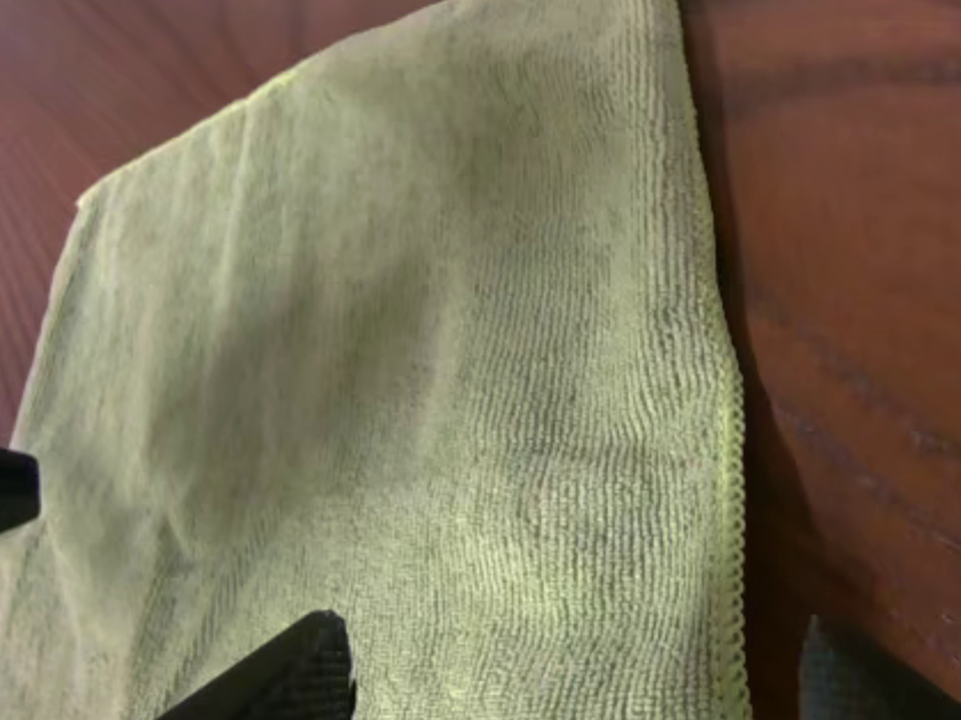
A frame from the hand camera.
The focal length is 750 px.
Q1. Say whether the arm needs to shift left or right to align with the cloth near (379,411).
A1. left

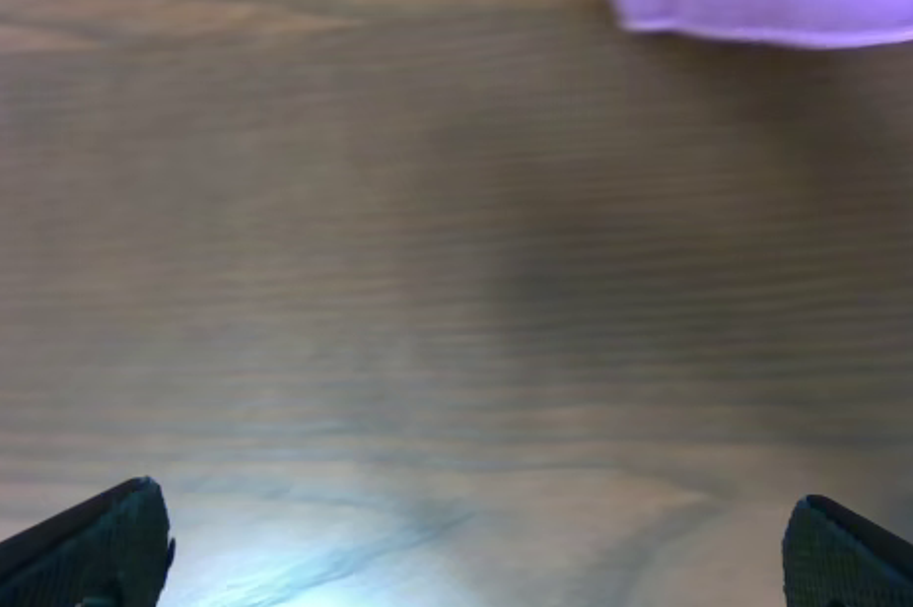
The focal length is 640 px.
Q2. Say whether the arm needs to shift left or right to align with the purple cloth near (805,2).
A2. right

